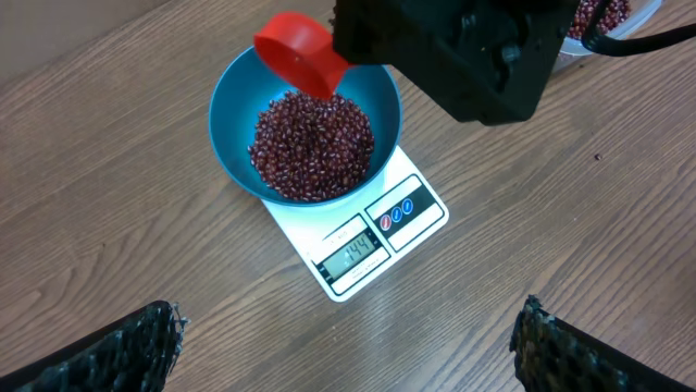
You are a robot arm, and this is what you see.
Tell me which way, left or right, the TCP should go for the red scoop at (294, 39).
left

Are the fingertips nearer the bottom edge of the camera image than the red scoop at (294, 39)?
yes

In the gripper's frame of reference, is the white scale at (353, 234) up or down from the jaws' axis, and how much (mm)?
down: 120 mm

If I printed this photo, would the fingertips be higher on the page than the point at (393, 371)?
yes

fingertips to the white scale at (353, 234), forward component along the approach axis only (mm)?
235 mm

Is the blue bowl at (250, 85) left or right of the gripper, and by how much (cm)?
left: 9.6 cm

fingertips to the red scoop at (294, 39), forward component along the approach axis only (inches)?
6.6 in

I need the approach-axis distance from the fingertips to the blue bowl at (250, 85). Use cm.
28.4 cm

